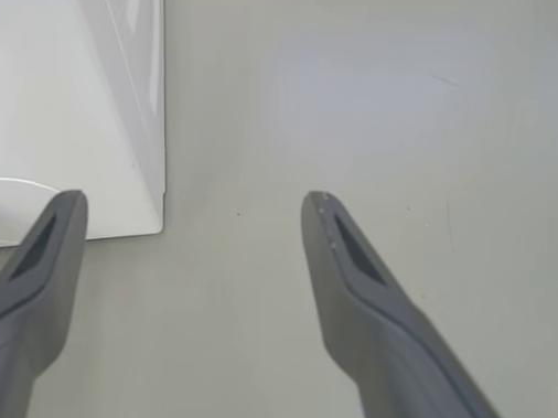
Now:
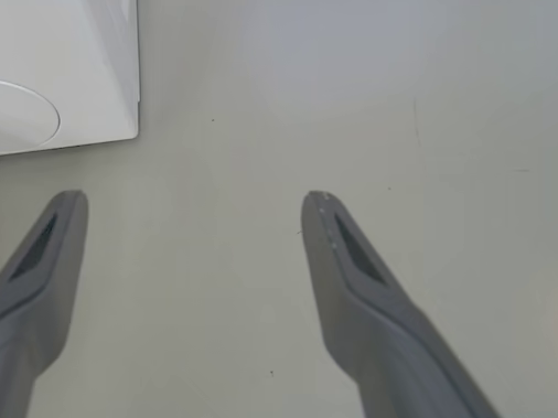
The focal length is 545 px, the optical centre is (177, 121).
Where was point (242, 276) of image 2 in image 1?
[266, 389]
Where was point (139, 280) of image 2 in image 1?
[158, 388]
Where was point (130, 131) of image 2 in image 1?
[155, 225]
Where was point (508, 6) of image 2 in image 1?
[540, 104]
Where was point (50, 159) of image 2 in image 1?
hidden
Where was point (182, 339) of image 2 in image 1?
out of view
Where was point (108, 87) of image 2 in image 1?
[133, 187]
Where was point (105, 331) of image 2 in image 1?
out of view
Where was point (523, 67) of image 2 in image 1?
out of view
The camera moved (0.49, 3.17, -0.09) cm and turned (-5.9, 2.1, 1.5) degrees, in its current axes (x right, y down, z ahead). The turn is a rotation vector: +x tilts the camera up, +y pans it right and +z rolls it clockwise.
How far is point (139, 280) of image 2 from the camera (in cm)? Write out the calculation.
Match in image 1: (158, 388)
Lens distortion: small
Without the rotation = (158, 388) rotated by (5.9, -2.1, -1.5) degrees = (145, 323)
Parallax in y = 323 − 280 = 43 px
Pixels from centre = 323 − 121 = 202 px
Depth = (focal length × move down − pixels from centre × move ahead) ÷ parallax = (545 × 3.17 − 202 × (-0.09)) ÷ 43 = (1727.65 − (-18.18)) ÷ 43 = 1745.83 ÷ 43 = 40.6 cm
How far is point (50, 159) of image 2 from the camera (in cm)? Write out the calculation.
Match in image 1: hidden, so can't triangulate
Depth ≈ 47.0 cm
